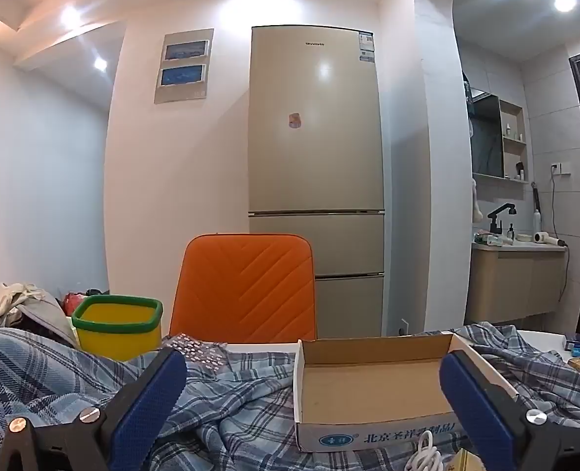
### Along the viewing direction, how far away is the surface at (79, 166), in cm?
The camera sees the surface at (79, 166) at a depth of 268.9 centimetres.

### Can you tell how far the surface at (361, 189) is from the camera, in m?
Along the camera's viewing axis, the surface at (361, 189) is 1.124 metres out.

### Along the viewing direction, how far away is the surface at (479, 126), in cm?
The camera is separated from the surface at (479, 126) by 159.8 centimetres.

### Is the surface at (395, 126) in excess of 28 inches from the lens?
Yes

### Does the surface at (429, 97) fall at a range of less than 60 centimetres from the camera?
No

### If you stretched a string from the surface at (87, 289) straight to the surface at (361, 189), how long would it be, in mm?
The surface at (87, 289) and the surface at (361, 189) are 3108 millimetres apart.

